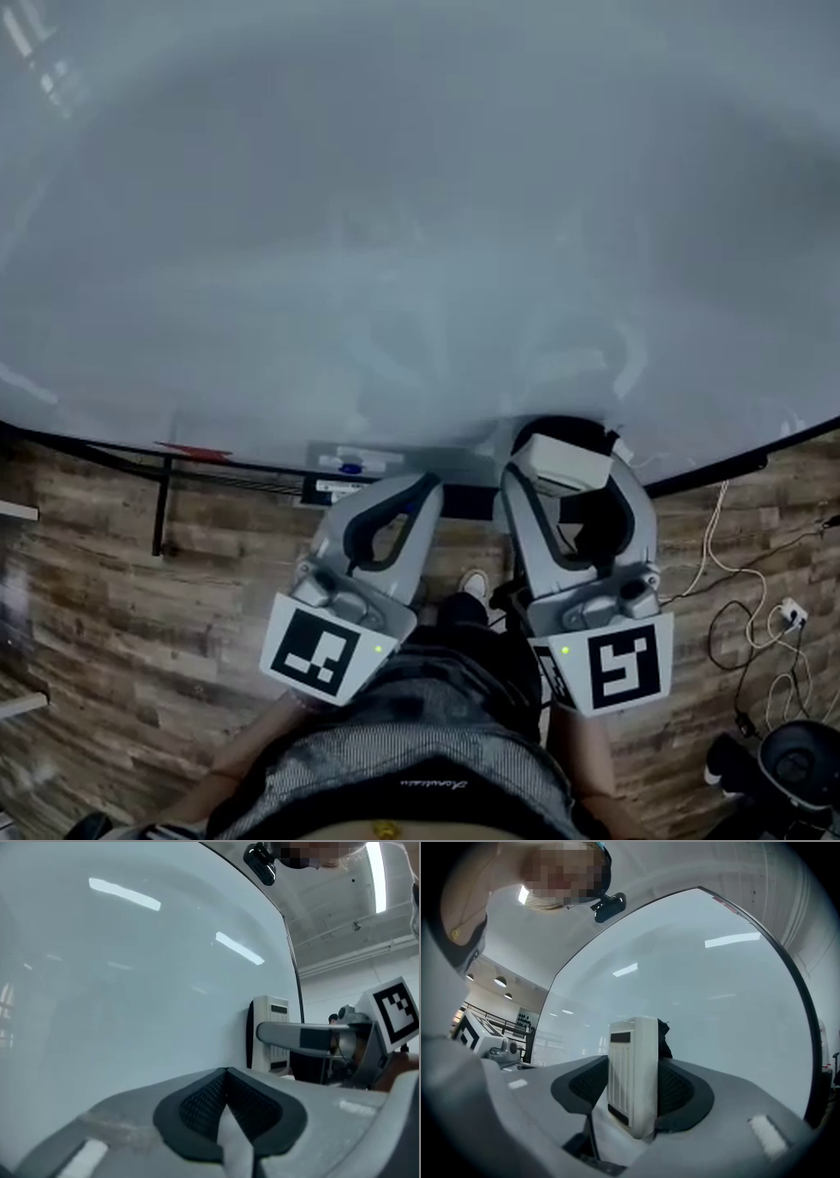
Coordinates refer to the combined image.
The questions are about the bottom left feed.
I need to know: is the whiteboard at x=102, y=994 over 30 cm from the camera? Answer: No.
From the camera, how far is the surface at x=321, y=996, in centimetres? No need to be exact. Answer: About 215 cm.
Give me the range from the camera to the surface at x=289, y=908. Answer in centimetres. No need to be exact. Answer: About 172 cm.
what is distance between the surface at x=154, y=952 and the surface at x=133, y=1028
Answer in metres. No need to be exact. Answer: About 0.09 m.
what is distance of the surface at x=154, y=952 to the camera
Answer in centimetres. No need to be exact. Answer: About 14 cm.
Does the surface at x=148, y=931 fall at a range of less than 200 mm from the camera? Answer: Yes.
